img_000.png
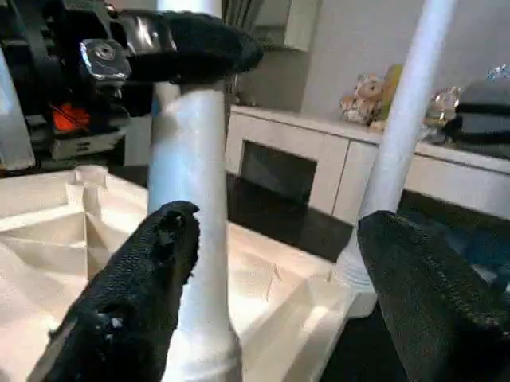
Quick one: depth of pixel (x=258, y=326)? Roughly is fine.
30 cm.
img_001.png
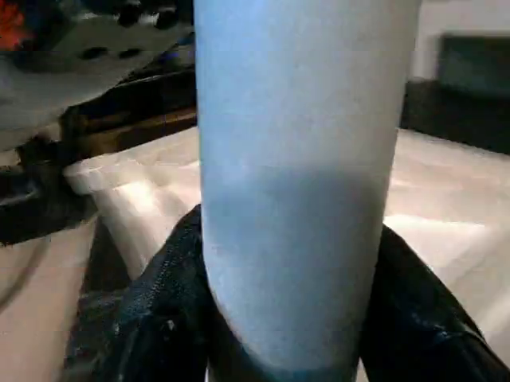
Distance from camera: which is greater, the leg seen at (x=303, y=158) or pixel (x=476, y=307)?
Pixel (x=476, y=307) sits farther back.
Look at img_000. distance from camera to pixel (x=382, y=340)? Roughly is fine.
I'd say 33 cm.
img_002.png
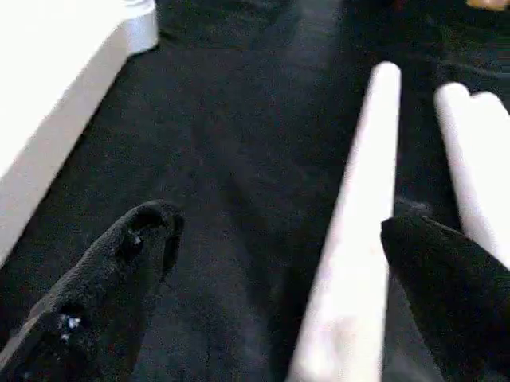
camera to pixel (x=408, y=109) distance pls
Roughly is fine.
I'd estimate 33 cm.
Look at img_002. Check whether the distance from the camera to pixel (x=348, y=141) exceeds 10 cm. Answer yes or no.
yes
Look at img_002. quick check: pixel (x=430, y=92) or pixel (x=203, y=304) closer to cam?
Pixel (x=203, y=304).
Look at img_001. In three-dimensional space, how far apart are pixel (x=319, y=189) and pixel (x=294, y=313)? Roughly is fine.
approx 3 cm
